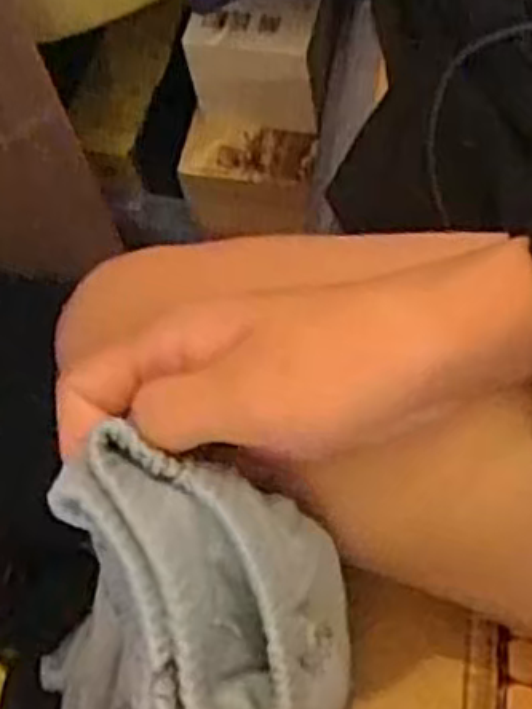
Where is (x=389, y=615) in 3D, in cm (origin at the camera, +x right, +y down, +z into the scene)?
(5.3, 10.9, 43.8)

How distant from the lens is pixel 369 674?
43.3 centimetres

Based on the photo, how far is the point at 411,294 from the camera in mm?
313

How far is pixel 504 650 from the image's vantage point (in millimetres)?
434

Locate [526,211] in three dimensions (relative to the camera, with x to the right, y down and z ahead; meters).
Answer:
(0.124, -0.068, 0.461)

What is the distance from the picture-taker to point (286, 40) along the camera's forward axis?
71.8 cm

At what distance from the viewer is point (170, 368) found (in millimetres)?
321

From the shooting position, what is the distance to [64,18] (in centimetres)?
64.2

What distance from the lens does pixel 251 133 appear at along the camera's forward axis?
0.798m

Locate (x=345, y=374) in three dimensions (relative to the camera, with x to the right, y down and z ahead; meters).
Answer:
(0.024, 0.005, 0.302)

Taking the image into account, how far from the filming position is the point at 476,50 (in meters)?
0.458

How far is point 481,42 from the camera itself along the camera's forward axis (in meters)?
0.459
